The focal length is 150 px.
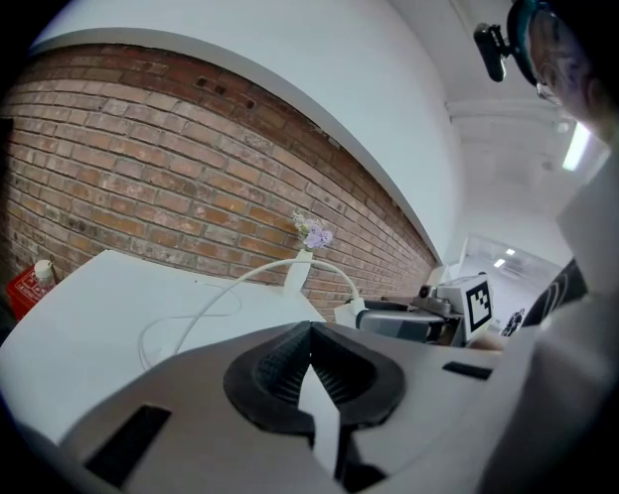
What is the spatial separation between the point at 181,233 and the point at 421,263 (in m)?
2.28

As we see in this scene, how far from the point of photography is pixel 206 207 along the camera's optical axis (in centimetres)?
43.7

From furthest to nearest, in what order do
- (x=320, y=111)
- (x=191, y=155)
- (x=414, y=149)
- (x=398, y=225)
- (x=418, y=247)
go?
(x=418, y=247) → (x=398, y=225) → (x=414, y=149) → (x=320, y=111) → (x=191, y=155)

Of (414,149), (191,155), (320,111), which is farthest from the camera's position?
(414,149)

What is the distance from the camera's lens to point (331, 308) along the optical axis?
93.4 centimetres

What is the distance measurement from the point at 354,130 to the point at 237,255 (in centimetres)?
64.6

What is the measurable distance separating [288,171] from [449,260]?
2.86m

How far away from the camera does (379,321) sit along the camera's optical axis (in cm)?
13.0

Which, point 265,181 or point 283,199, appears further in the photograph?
point 283,199

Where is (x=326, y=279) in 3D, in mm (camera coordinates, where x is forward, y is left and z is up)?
(824, -94, -181)

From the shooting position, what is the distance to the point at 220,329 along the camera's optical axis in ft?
1.00

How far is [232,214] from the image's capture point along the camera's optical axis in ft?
1.60

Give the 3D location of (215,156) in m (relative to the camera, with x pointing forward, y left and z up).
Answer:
(0.402, 0.309, 0.298)

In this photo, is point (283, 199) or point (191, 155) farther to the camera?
point (283, 199)

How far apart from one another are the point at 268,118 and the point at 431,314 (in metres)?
0.69

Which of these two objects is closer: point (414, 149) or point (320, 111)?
point (320, 111)

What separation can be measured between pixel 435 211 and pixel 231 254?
161.8 centimetres

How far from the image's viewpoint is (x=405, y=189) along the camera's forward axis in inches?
29.65

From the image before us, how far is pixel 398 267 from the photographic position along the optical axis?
1.29 metres

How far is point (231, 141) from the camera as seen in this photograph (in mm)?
411

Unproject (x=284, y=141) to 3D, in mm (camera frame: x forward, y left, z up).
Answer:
(498, 94, 402)

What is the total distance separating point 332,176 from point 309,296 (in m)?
0.62

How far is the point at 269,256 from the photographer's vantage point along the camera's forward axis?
608mm
